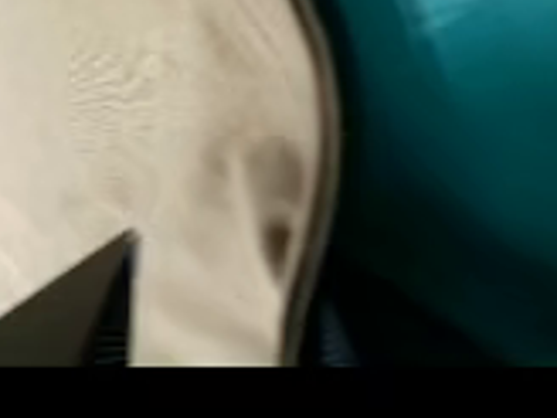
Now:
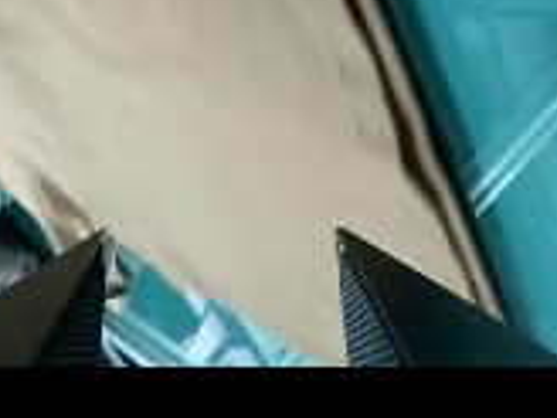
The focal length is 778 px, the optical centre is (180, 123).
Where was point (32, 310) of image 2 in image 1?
on the gripper
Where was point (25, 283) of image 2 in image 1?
on the gripper
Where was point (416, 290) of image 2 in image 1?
on the gripper
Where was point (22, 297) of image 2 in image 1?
on the gripper
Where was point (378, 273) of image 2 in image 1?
on the gripper
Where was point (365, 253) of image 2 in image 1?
on the gripper
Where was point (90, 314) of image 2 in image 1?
on the gripper
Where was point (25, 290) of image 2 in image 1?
on the gripper
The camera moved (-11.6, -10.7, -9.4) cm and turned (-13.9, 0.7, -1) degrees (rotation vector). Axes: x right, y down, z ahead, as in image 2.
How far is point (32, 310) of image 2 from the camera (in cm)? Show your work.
In image 1: it moves with the camera, so can't triangulate
Depth by eye ~ 14.8 cm
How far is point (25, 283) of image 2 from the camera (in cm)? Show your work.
In image 1: it moves with the camera, so can't triangulate
Depth by eye ~ 16.1 cm
